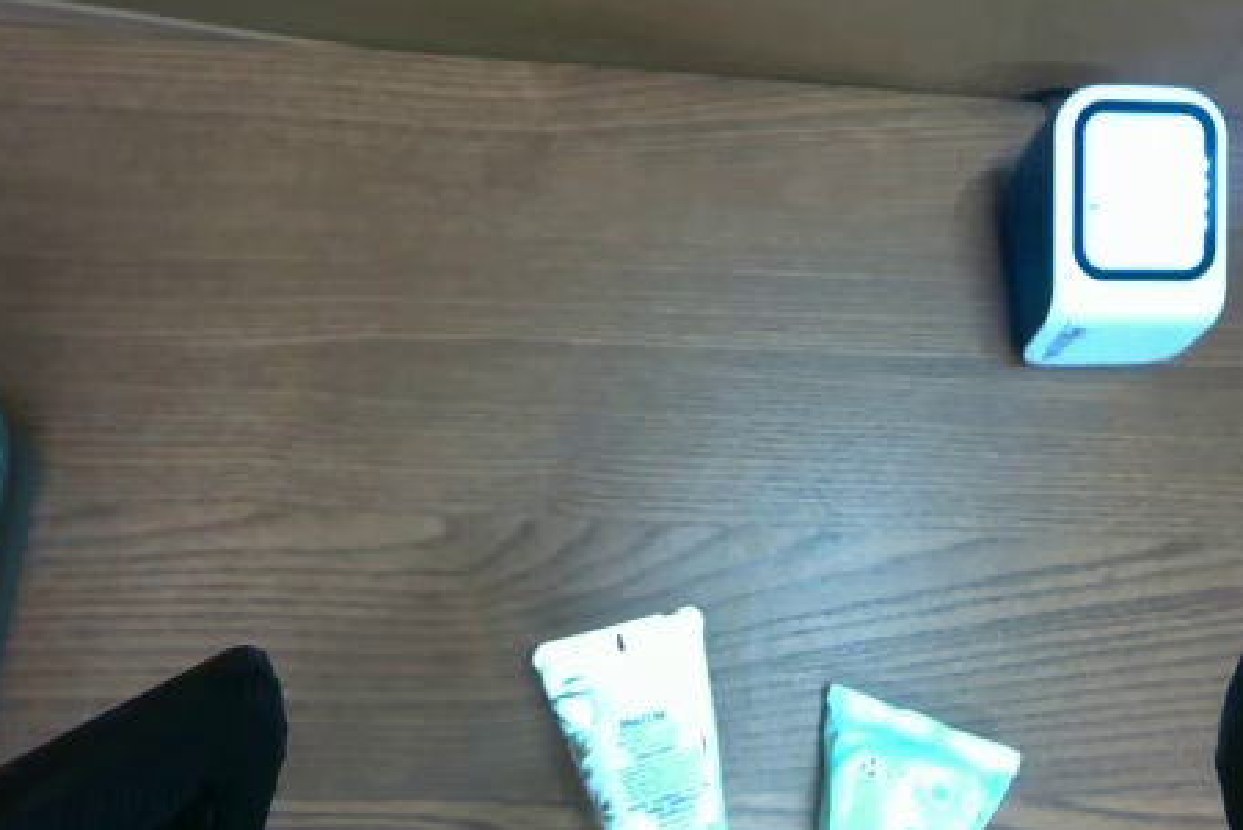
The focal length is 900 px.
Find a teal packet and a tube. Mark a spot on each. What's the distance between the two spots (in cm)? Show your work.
Teal packet: pixel (919, 778), depth: about 38.7 cm
Tube: pixel (627, 671), depth: about 38.5 cm
Difference across the image: about 13.5 cm
Depth difference = 38.7 - 38.5 = 0.2 cm
Straight-line distance = sqrt(difference across the image^2 + depth difference^2) = sqrt(13.5^2 + 0.2^2) = 13.5 cm
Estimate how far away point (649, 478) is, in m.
0.436
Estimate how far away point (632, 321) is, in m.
0.459
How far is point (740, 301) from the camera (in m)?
0.470
